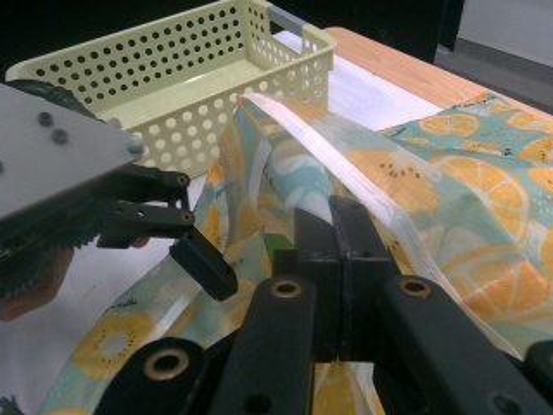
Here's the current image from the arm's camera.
Question: Is the point at (106, 303) set back farther from the camera than the basket seen at (187, 78)?
Answer: no

Question: Is the point at (356, 37) set back farther from the camera than the point at (11, 272)?
Answer: yes

Question: Is the point at (406, 59) set back farther from the camera than the point at (396, 38)?
Answer: no

Question: Is the point at (367, 44) set back farther from the camera than the point at (260, 376)?
Answer: yes

Question: What's the spatial distance between the point at (406, 59) and the basket seen at (187, 78)? [cm] Number only.
Answer: 30.2

